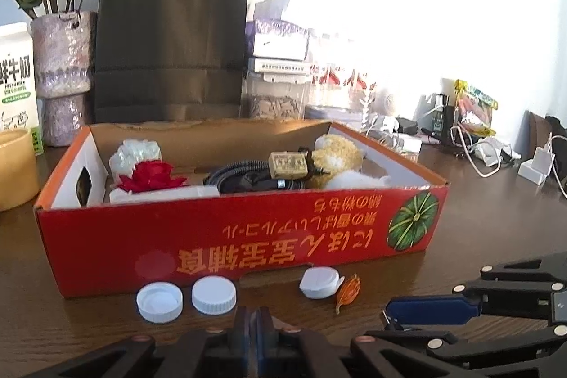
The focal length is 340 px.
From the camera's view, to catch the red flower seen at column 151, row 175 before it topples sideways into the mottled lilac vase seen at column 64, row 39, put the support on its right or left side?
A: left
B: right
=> A
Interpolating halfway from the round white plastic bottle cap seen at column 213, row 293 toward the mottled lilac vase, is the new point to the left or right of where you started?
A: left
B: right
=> A
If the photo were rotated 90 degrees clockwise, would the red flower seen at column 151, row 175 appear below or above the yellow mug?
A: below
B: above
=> A
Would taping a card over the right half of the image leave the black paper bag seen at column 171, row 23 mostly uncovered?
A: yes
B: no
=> A
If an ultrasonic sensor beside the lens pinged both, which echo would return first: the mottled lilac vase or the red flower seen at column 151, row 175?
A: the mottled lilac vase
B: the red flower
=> B
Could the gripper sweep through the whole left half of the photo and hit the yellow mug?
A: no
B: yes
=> B
